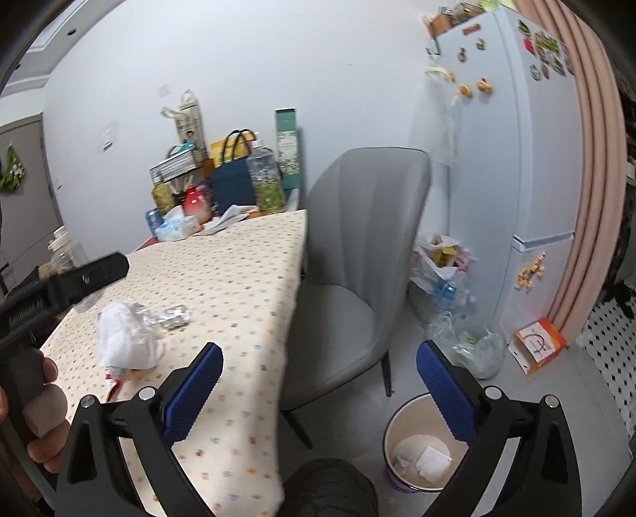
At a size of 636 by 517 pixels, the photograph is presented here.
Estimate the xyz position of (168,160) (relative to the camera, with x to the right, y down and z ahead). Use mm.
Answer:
(-668, -503, 859)

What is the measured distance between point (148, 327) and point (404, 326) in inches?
46.06

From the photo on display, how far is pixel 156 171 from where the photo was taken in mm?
876

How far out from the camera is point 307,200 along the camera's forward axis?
2.704 feet

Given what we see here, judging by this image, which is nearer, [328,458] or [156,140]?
[328,458]

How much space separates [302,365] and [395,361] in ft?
2.015

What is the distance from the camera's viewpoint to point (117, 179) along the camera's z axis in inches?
38.88

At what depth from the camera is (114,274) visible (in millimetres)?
115

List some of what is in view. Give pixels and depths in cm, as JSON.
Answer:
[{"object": "fridge", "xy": [512, 158], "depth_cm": 55.4}, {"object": "shiny foil wrapper", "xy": [172, 315], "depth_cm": 31.2}, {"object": "white trash bin", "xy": [421, 445], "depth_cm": 53.0}, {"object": "grey chair", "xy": [357, 254], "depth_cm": 76.0}]

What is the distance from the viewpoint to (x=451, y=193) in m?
1.040

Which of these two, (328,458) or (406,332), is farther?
(406,332)

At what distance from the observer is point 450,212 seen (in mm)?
1092

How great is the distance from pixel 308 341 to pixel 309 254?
0.339 m

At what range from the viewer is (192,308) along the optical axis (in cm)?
35.7

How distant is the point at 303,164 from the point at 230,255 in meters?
0.704

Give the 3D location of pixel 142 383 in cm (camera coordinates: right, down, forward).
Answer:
(-22.4, 14.2, 22.9)

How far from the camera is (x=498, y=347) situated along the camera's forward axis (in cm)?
67.8

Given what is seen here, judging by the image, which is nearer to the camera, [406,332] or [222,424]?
[222,424]
